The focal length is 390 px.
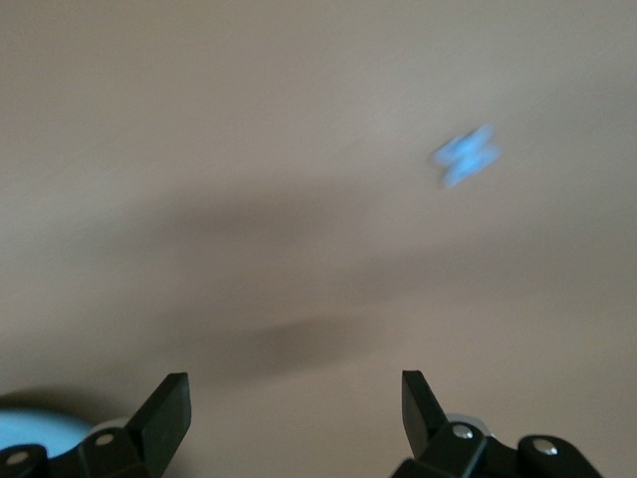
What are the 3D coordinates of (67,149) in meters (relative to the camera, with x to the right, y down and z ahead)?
(-0.156, -0.056, 0.234)

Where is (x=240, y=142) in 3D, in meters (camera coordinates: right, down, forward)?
(-0.049, -0.060, 0.235)

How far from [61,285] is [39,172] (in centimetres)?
7.3

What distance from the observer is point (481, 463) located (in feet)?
0.316

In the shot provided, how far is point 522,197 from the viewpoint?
0.243m

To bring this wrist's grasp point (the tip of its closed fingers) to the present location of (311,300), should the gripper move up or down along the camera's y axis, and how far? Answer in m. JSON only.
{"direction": "up", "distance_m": 0.021}

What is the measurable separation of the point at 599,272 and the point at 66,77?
0.357 meters

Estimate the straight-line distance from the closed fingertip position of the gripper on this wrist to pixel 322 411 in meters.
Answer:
0.120

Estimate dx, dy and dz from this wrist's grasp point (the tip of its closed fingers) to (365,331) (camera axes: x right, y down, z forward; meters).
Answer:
(0.041, 0.001, 0.094)

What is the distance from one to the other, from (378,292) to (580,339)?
144 mm

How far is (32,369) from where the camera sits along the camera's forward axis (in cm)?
26.0

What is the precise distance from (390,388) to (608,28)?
10.28 inches

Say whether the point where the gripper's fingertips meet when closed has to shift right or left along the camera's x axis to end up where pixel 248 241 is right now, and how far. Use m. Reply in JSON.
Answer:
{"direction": "left", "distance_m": 0.035}

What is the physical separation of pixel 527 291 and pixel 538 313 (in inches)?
0.72

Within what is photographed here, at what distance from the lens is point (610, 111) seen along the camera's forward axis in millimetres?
234

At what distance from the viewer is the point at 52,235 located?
0.244 meters

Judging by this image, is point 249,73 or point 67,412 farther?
point 67,412

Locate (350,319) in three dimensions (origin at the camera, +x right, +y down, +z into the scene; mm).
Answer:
(20, 52, 256)

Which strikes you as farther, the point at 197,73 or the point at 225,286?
the point at 225,286

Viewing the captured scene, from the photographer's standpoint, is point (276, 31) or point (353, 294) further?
point (353, 294)

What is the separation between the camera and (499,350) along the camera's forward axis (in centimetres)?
26.1

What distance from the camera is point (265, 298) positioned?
253 millimetres

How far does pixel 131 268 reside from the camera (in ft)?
0.814

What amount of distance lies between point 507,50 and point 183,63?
0.192m

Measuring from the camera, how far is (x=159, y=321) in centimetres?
25.5
